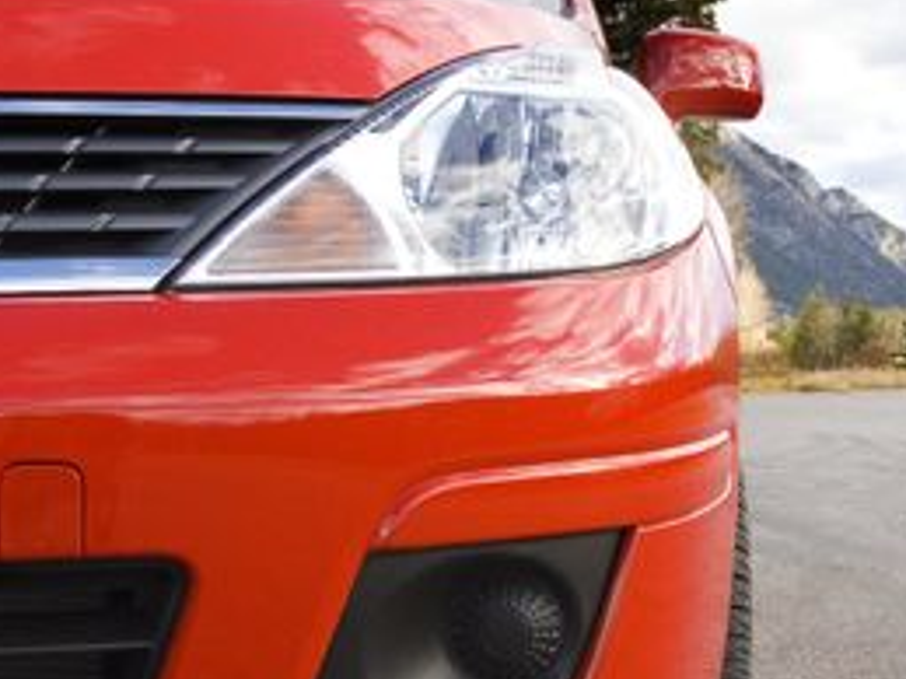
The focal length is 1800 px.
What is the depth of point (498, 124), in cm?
170.9
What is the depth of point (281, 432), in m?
1.49
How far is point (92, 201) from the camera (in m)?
1.56
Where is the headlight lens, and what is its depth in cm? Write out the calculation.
Location: (477, 183)
Endpoints: (183, 274), (676, 141)
Apparent size = √((676 − 183)² + (274 − 141)²) = 511 px
True size ≈ 47.4 cm
Depth = focal length × true size ÷ apparent size = 1800 × 47.4 ÷ 511 = 167.0 cm
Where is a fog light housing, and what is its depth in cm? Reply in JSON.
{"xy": [449, 656], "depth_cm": 157.3}
